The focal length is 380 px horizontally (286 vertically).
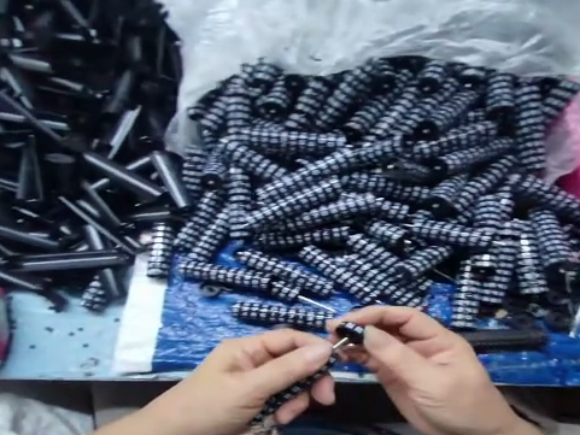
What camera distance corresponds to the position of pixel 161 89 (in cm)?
49.8

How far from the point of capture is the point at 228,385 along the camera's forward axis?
19.2 centimetres

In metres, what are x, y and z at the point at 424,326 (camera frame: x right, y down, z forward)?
(0.090, 0.095, 0.234)

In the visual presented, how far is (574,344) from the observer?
31.7 centimetres

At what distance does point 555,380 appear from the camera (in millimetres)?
303

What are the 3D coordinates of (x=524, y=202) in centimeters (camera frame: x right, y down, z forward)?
(22.2, -1.6, 37.2)

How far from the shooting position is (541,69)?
0.32 m

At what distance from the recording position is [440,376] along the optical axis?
0.653 feet

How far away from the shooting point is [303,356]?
0.21 meters

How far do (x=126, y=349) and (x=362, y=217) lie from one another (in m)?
0.28

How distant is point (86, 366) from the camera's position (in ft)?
1.07

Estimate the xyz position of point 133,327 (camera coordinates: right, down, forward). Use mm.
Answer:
(-152, 139, 341)

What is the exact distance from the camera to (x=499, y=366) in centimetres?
31.0
